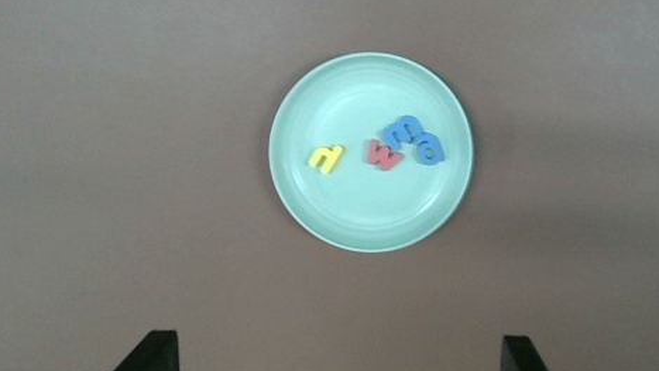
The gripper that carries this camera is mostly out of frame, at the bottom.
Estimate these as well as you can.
the green plate @ (360, 206) fingertip range ... 40.5 cm
